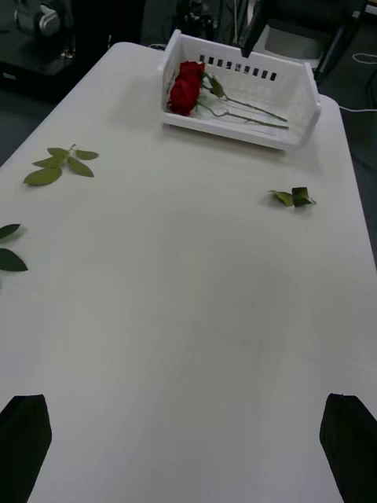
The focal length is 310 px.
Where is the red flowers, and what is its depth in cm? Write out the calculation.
Position in the image: (184, 87)
Edges: (173, 84), (200, 91)
Apparent size = sqrt((200 - 173)^2 + (91 - 84)^2) = 28 px
True size: about 6.7 cm
Distance from the camera = focal length * true size / apparent size = 310 * 6.7 / 28 = 74.2 cm
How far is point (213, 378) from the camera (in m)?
0.408
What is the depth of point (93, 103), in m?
0.737
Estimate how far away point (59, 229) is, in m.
0.507
